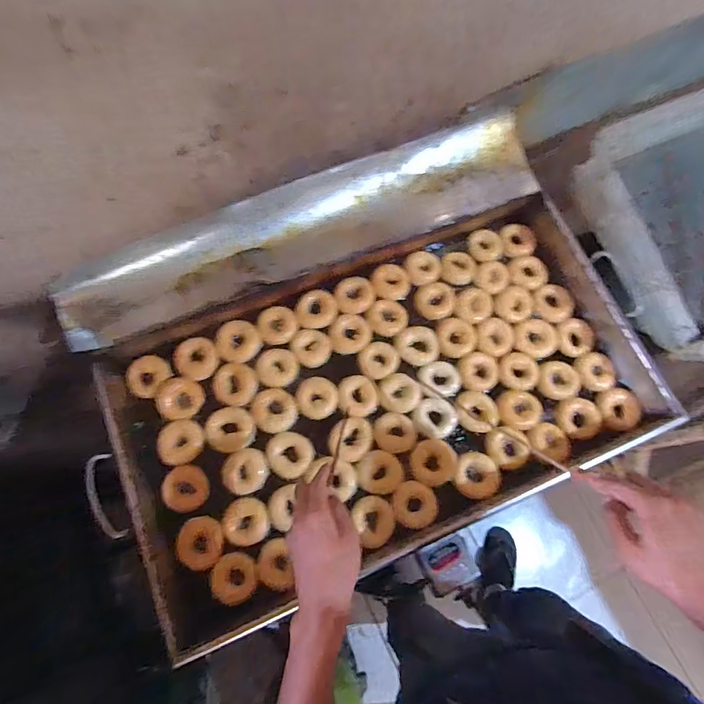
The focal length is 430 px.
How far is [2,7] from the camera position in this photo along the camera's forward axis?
1.136 feet

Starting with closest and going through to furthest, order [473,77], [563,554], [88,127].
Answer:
[88,127] < [473,77] < [563,554]

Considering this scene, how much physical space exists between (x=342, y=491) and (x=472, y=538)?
906 mm

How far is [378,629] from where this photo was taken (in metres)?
1.33

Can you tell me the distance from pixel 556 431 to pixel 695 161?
64.2 centimetres

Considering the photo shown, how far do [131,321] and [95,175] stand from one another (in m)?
0.25

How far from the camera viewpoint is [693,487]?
1.34 metres

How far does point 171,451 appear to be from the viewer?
0.69 m

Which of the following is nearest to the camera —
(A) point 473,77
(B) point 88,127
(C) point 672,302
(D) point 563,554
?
(B) point 88,127

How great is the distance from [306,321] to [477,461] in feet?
1.26

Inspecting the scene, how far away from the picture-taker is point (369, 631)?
1.33 metres

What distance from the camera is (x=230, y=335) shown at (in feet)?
2.50

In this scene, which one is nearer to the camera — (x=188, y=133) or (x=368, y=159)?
(x=188, y=133)

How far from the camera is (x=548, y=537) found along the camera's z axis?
1414 mm

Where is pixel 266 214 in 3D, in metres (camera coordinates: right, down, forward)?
(-0.139, -0.224, 0.701)

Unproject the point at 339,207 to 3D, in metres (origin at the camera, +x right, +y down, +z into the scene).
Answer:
(-0.022, -0.249, 0.744)

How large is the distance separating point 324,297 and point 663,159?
776mm

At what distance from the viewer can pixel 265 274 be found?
0.74 metres

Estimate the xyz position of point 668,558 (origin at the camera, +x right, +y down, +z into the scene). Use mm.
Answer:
(317, 206, 421)

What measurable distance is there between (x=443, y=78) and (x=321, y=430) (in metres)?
0.57

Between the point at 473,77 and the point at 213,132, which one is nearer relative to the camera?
the point at 213,132

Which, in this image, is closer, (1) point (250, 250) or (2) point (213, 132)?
(2) point (213, 132)

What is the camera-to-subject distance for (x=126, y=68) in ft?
1.39
